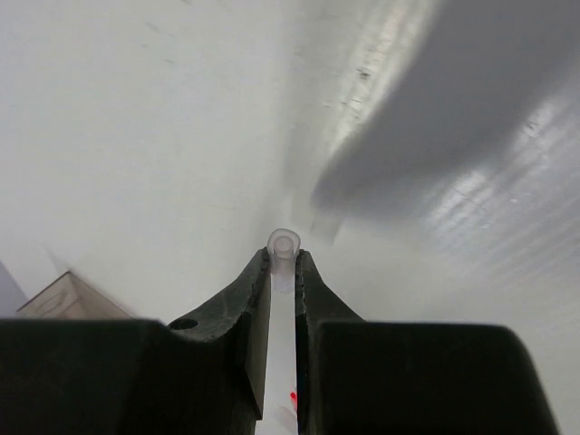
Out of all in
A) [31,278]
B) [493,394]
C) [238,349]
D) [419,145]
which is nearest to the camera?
[493,394]

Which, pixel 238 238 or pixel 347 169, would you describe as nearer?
pixel 347 169

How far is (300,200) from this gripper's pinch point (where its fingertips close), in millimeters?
29

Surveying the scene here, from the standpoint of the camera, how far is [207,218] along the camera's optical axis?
210 mm

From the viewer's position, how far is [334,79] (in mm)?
118

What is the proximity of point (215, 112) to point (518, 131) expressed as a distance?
0.11m

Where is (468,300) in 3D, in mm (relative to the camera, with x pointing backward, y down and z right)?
(-152, 36, 74)

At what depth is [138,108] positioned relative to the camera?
0.579 ft

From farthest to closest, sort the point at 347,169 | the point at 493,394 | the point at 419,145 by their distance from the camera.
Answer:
the point at 347,169
the point at 419,145
the point at 493,394

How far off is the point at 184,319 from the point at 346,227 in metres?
0.10

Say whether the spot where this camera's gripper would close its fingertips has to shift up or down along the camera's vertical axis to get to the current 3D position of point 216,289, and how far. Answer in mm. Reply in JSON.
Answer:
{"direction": "down", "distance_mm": 37}

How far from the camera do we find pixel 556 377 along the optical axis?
15.6cm

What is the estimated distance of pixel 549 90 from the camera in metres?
0.09

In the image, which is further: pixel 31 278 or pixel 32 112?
pixel 31 278

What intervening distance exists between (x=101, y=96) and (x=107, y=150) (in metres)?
0.04

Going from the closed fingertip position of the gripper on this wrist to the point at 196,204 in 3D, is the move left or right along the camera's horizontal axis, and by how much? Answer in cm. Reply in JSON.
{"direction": "left", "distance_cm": 5.3}

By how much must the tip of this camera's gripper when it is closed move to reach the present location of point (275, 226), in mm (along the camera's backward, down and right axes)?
(-34, -13, -6)

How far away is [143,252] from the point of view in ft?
0.94

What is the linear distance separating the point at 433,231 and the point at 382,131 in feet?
0.15

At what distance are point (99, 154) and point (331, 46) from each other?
17.6 centimetres

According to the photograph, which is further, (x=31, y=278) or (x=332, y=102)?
(x=31, y=278)

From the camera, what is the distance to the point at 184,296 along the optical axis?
0.31m

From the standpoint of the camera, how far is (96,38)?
0.16m

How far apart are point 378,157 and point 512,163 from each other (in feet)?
0.14

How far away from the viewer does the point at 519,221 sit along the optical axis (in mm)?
118

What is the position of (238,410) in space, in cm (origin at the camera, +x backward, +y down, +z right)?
(-7.2, 4.0, -1.2)

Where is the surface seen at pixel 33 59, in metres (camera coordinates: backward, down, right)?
(-0.193, -0.085, -0.144)
